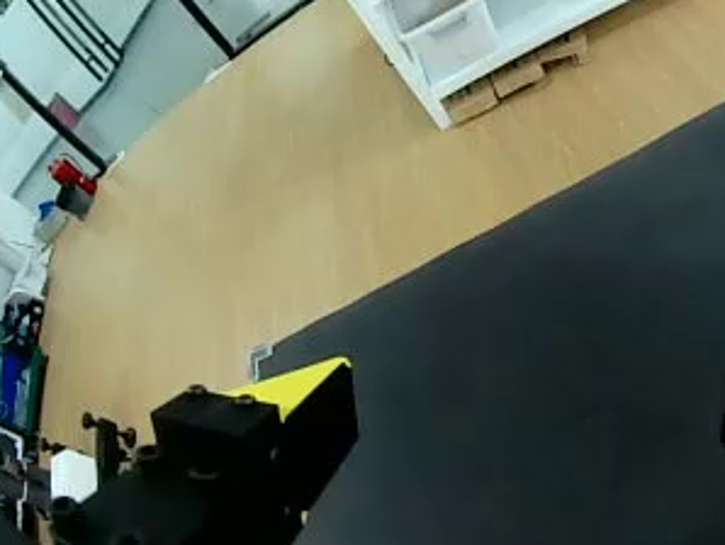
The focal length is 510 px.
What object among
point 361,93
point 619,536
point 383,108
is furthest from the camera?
point 361,93

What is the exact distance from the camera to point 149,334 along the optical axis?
211.8 cm

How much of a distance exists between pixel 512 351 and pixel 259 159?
6.503 feet

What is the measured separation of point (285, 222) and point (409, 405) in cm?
151.8

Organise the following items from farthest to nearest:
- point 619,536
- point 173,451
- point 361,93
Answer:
point 361,93 → point 619,536 → point 173,451

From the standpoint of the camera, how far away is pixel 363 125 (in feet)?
6.183

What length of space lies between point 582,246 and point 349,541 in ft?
1.084

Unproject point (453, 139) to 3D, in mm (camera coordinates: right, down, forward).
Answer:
(286, -423, 1582)

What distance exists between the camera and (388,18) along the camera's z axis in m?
1.373

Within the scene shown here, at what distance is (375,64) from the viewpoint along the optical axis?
204.9 centimetres

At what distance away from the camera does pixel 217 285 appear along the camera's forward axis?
77.39 inches

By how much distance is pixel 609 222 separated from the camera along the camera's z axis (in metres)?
0.391

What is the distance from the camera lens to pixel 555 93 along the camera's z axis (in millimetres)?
1415

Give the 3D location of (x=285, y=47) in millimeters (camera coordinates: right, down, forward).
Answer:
(-488, -1200, 2652)

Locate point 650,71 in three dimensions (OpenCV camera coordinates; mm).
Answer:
(822, -583, 1232)

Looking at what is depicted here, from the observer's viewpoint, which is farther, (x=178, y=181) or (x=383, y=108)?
(x=178, y=181)

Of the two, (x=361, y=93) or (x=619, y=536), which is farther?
(x=361, y=93)

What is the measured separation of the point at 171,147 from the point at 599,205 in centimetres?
292.8

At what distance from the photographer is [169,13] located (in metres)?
2.736

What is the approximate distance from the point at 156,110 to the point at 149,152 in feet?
1.151

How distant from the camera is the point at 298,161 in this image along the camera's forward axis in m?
2.024

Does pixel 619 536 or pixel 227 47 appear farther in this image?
pixel 227 47

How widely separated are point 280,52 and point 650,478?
9.191ft
